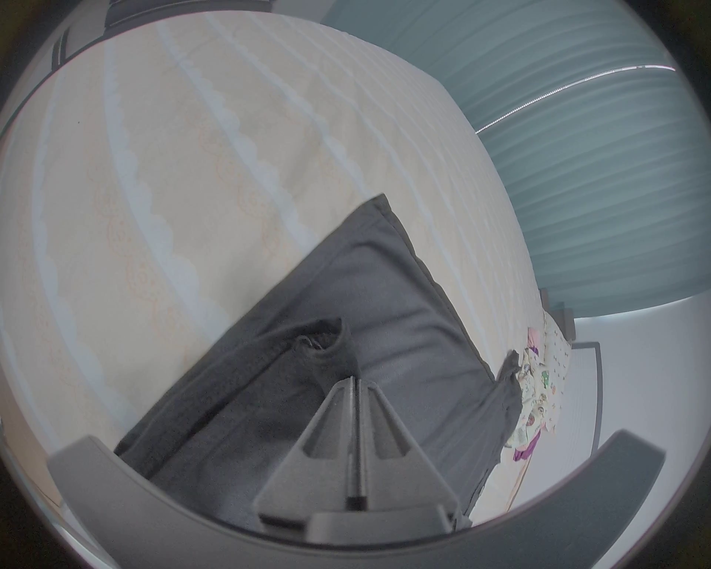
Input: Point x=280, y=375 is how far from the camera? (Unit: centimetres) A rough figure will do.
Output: 10 centimetres
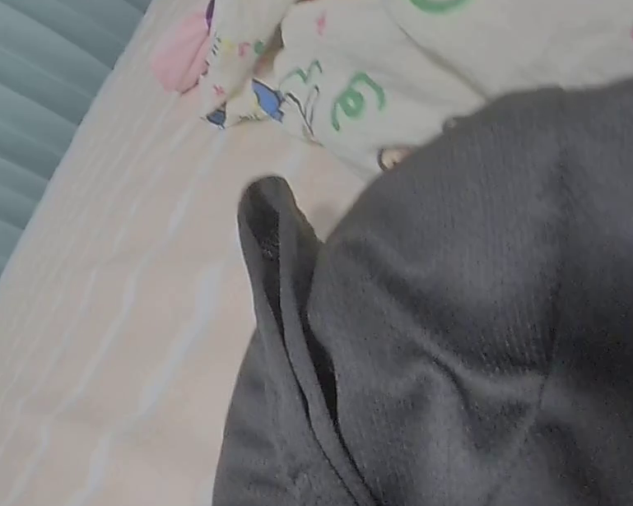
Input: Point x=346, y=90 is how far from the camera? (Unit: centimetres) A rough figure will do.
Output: 13 centimetres
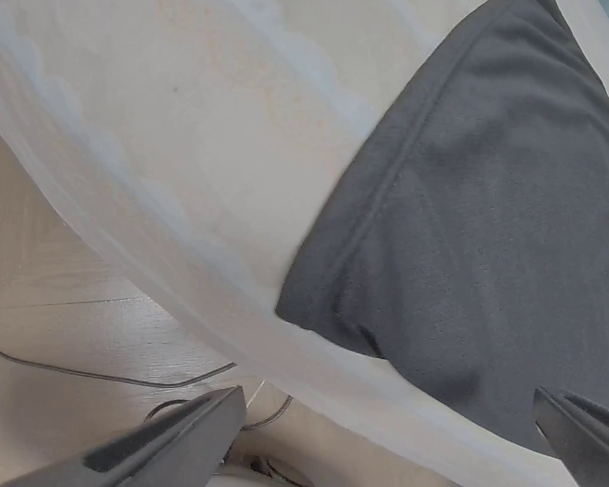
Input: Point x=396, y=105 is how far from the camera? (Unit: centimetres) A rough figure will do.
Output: 11 centimetres
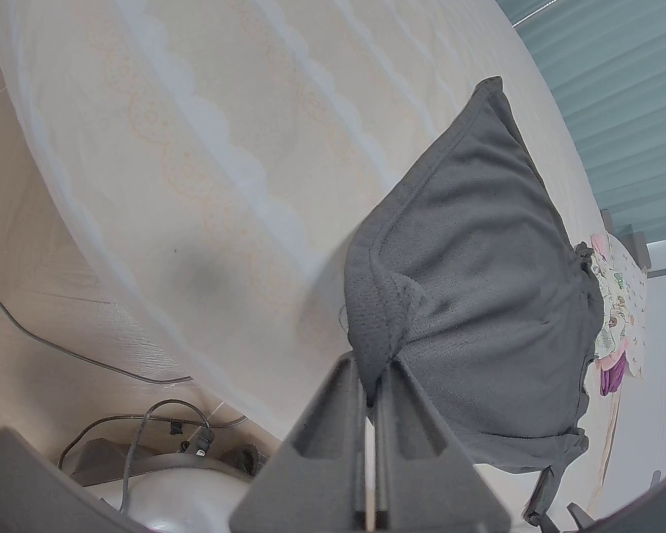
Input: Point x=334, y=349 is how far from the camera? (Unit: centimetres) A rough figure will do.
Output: 13 centimetres
